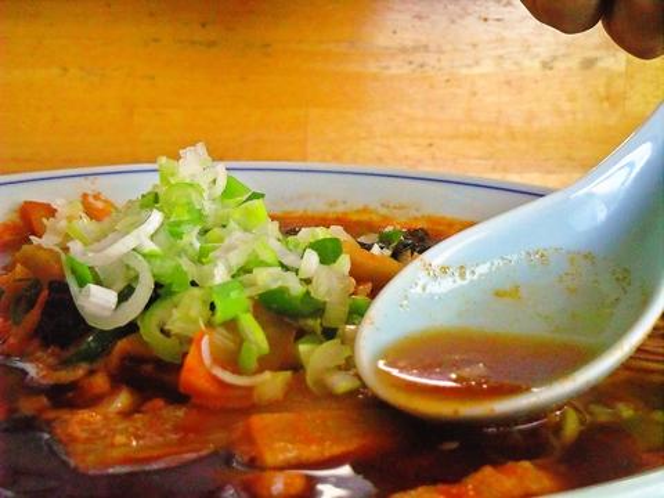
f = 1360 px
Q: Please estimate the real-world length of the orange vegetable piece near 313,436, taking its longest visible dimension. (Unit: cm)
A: 3.5 centimeters.
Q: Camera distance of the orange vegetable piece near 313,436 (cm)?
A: 28.6 centimeters.
